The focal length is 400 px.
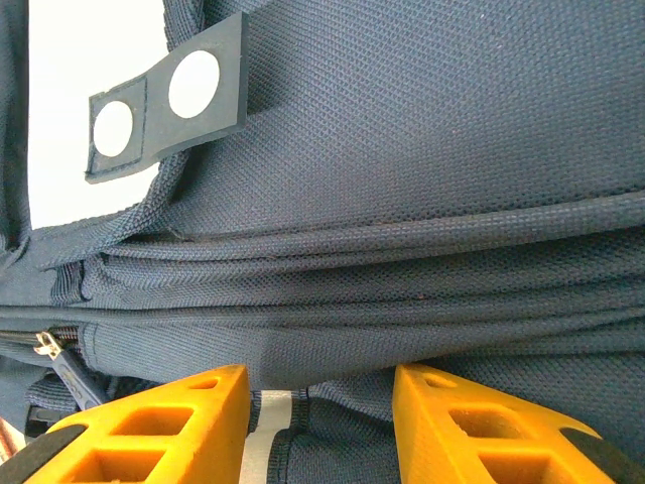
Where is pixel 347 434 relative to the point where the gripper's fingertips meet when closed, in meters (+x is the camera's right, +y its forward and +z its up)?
(0.005, 0.005, -0.013)

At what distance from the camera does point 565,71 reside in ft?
0.200

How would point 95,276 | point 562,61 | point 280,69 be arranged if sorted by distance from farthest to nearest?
point 95,276 → point 280,69 → point 562,61

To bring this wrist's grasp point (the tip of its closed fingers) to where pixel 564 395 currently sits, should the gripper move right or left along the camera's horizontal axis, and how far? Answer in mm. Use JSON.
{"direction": "right", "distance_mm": 44}

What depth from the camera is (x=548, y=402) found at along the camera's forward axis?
73mm

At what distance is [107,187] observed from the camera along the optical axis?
0.360ft

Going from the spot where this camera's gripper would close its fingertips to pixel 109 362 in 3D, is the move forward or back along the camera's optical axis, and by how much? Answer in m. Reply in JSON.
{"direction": "forward", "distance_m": 0.031}

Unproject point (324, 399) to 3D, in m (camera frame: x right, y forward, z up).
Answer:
(0.000, 0.104, -0.042)

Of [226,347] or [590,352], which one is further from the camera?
[226,347]

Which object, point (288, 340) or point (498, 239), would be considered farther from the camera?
point (288, 340)

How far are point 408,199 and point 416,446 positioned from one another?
0.154 ft

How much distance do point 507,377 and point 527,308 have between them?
1.6cm

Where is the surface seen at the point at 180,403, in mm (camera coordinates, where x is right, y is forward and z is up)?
(-26, 72, -30)

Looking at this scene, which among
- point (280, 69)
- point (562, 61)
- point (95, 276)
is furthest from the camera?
point (95, 276)

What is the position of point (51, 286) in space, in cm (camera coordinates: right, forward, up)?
(-9.1, 13.0, -1.5)

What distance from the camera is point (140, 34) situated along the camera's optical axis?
10.5 cm

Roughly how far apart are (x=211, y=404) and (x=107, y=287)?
0.064 meters

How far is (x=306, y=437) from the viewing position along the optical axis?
0.102m

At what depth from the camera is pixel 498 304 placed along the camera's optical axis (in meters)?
0.073

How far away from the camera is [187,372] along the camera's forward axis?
0.109 m

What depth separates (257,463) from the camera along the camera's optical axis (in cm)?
10.3

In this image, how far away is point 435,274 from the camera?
3.00 inches

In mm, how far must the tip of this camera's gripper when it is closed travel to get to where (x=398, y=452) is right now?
21

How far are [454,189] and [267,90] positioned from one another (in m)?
0.046

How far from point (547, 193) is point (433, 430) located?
4.3 centimetres

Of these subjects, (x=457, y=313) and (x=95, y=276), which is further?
(x=95, y=276)
